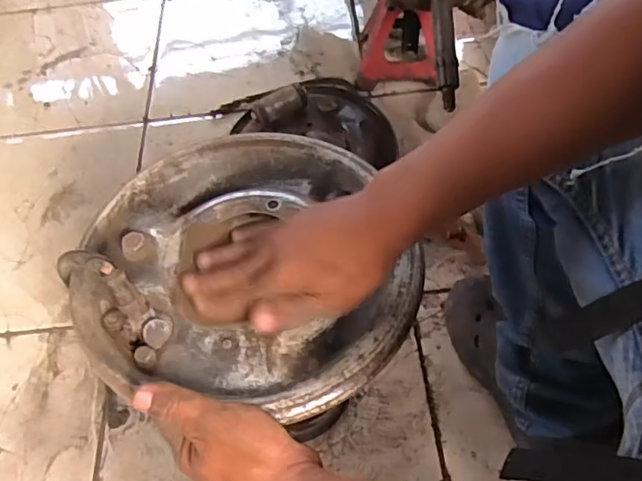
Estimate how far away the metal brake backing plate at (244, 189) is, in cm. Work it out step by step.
Edges: (56, 271), (425, 271)
Real size ≈ 29.2 cm
Size in pixels = 425 − 56 = 369 px
Focal length ≈ 560 px
Depth = focal length × real size ÷ size in pixels = 560 × 29.2 ÷ 369 = 44.3 cm
